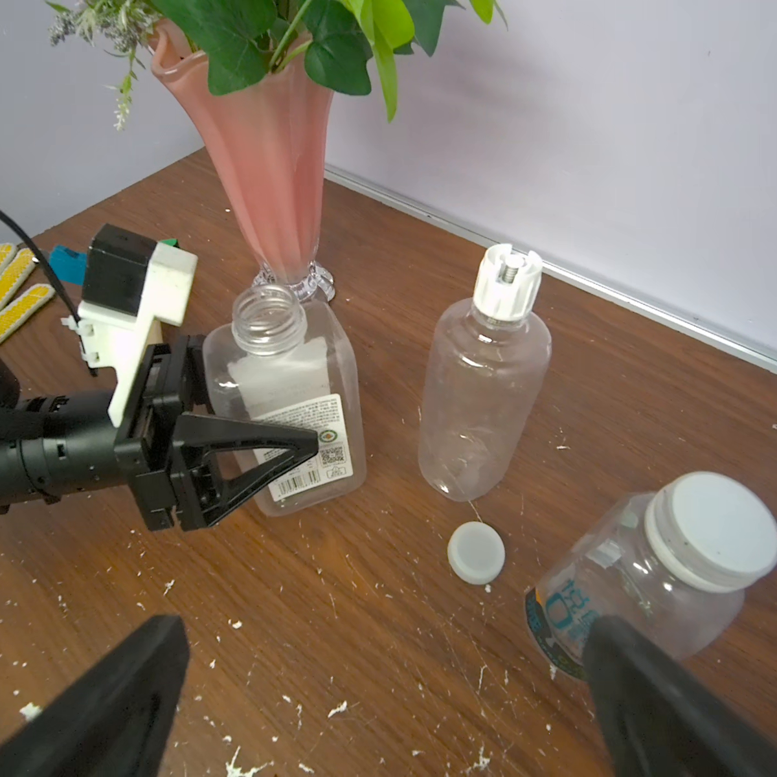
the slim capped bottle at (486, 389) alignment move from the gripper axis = right 7.0 centimetres; down 2.8 centimetres
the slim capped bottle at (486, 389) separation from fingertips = 19.0 centimetres
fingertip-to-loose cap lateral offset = right 7.9 centimetres
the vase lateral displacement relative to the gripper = left 8.2 centimetres
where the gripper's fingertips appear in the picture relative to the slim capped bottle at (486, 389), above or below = below
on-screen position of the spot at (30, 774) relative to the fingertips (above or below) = below
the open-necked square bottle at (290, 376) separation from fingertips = 17.5 centimetres
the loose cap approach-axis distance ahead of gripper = 18.1 centimetres
